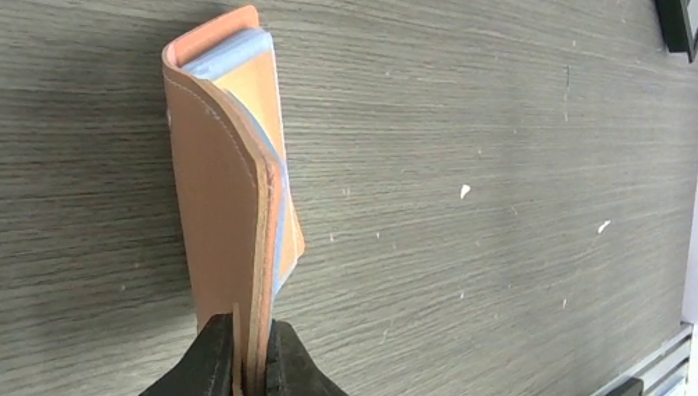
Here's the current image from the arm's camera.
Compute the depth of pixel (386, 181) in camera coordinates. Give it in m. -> 0.308 meters.
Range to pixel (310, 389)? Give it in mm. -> 92 millimeters.
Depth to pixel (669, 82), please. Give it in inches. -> 25.2 inches.
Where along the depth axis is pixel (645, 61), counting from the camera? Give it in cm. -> 58.4 centimeters.
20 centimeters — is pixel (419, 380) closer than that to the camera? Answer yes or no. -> No.
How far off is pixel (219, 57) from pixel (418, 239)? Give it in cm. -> 16.7 centimeters.
